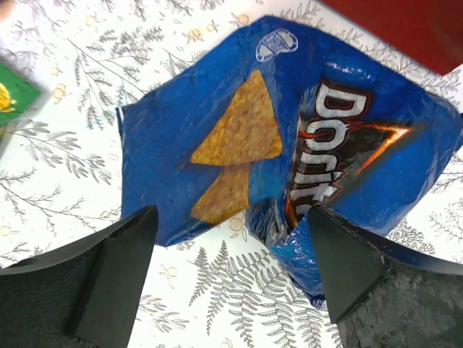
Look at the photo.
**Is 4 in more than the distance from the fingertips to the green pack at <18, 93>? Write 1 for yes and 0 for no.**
0

